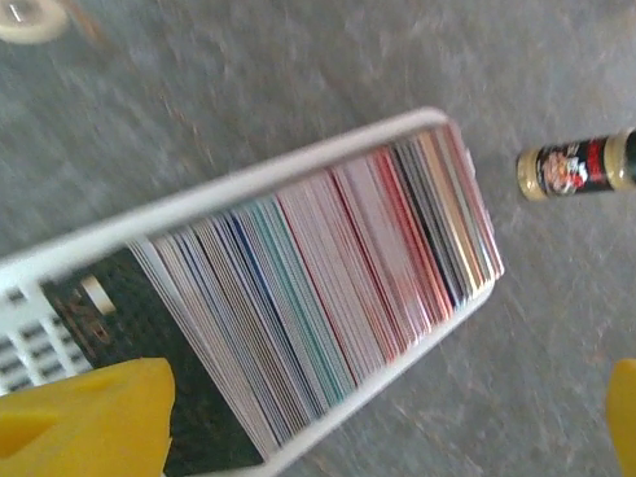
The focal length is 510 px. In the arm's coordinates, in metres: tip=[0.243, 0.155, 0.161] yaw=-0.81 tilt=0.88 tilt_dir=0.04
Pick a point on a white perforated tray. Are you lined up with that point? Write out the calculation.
White perforated tray: at (21, 349)
Spot straight below the gripper: (214, 335)
Offset right in the image ≈ -0.049 m
Offset up in the image ≈ -0.005 m
Image right, in the arm's axes = (cos(yaw), sin(yaw)) = (cos(-0.81), sin(-0.81)) = (0.689, -0.724)
Image up, in the arm's axes = (-sin(yaw), cos(yaw)) = (0.724, 0.689)
Move = offset right × image right + offset up × image up = -0.049 × (0.689, -0.724) + (-0.005) × (0.724, 0.689) = (-0.037, 0.032) m
Goal = tip + move = (0.243, 0.155) + (-0.037, 0.032) = (0.206, 0.187) m
Length of the move = √((-0.037)² + 0.032²) = 0.049 m
Lined up (within 0.02 m)? 0.049 ≥ 0.02, so no
